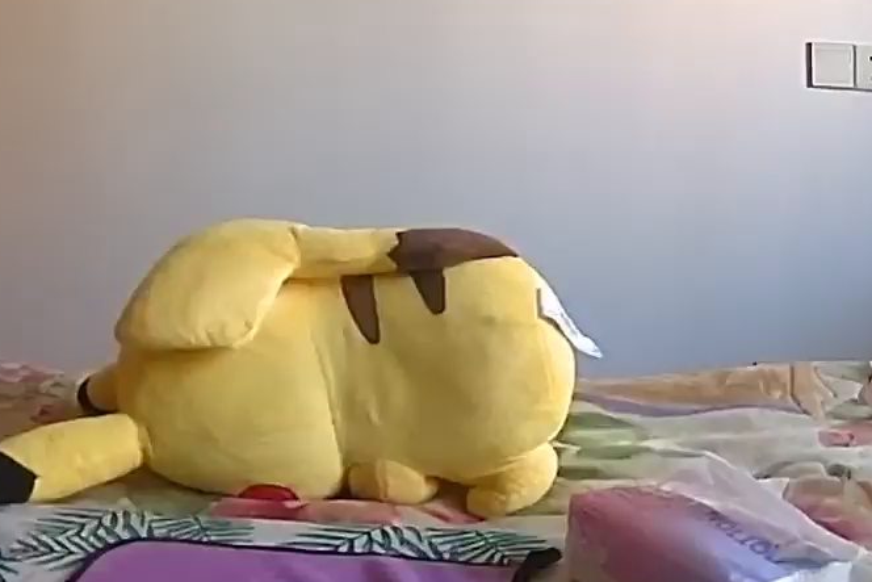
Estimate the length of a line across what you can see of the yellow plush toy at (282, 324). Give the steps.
Actual size ~ 21.5 cm
Endpoints: (278, 486), (286, 223)
Size in the image = sqrt((286 - 278)**2 + (486 - 223)**2) = 263 px
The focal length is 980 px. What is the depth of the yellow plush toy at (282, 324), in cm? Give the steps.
Distance from the camera = focal length * actual size / size in the image = 980 * 21.5 / 263 = 80.1 cm
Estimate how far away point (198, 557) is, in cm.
61.1
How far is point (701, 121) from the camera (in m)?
1.658
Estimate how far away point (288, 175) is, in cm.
178.2
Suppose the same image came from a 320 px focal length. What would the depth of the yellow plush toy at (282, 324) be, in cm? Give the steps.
Distance from the camera = focal length * actual size / size in the image = 320 * 21.5 / 263 = 26.2 cm
